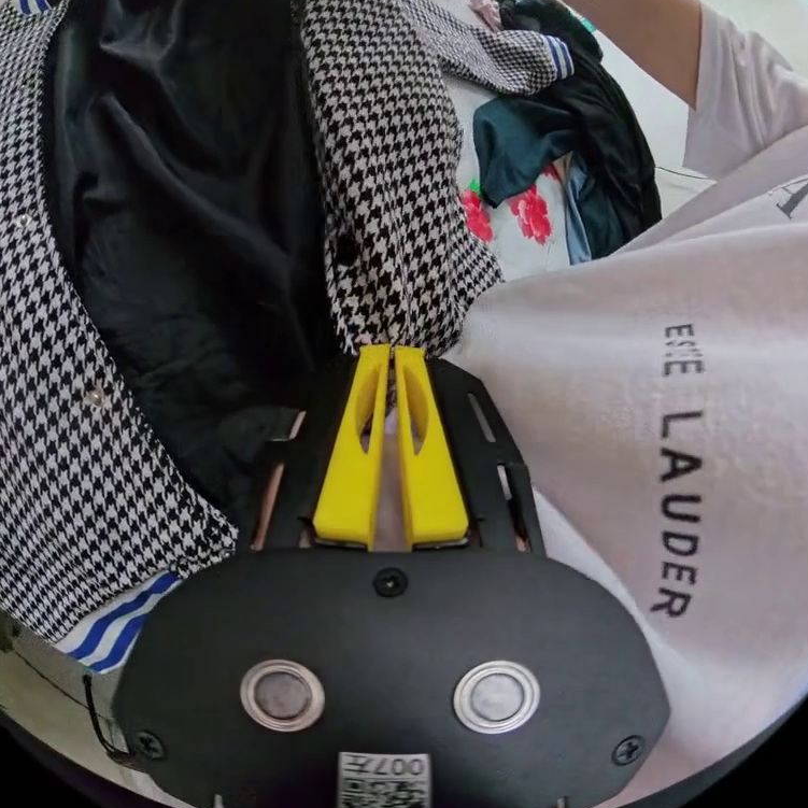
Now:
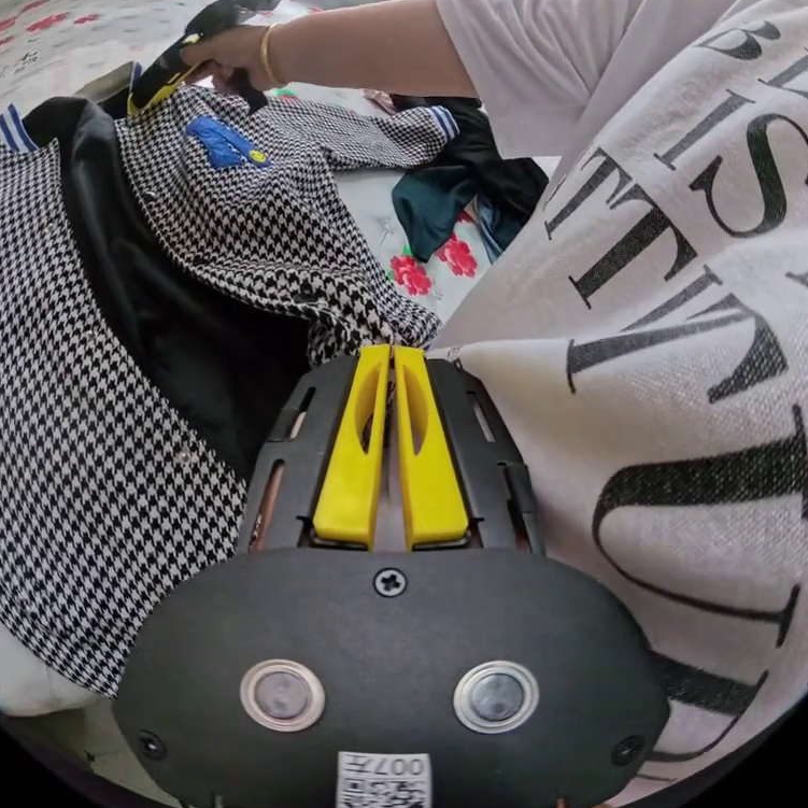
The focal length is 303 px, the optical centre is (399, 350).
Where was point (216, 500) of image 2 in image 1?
[126, 463]
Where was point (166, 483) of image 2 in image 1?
[70, 428]
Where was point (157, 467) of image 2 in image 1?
[62, 406]
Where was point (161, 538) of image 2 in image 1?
[58, 491]
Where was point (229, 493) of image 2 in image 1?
[141, 458]
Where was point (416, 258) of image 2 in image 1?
[484, 199]
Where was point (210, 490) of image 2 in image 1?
[120, 448]
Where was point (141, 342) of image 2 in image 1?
[75, 230]
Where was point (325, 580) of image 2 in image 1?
on the gripper
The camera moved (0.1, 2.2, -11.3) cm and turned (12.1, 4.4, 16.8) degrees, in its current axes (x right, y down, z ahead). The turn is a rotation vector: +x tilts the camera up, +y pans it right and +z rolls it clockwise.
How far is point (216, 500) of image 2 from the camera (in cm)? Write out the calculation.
Same point in image 1: (126, 463)
Lens distortion: too large to triangulate
Depth by eye ≈ 22.1 cm
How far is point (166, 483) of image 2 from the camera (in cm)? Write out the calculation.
Same point in image 1: (70, 428)
Lens distortion: too large to triangulate
Depth by eye ≈ 19.8 cm
